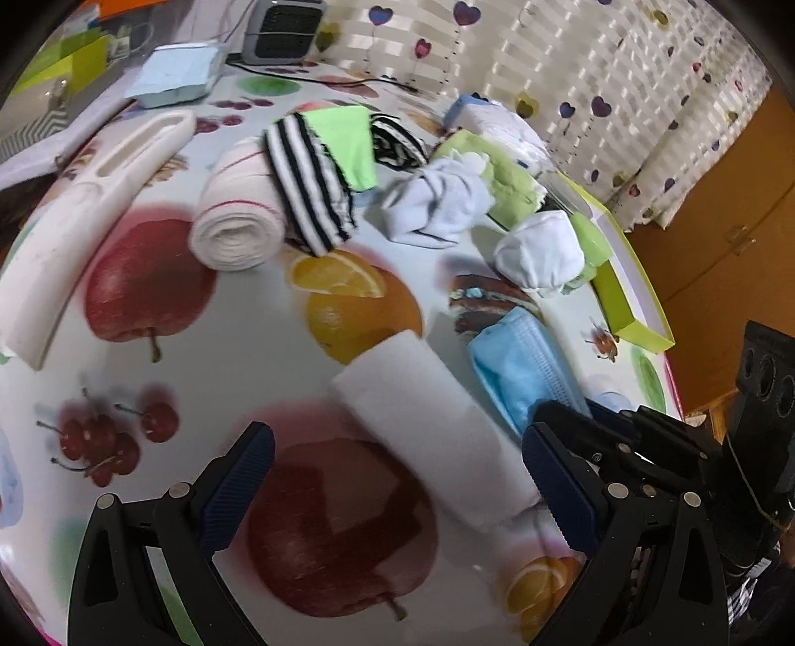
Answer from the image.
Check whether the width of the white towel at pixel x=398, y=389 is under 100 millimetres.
yep
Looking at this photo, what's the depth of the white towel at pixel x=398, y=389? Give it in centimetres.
Depth: 12.5 centimetres.
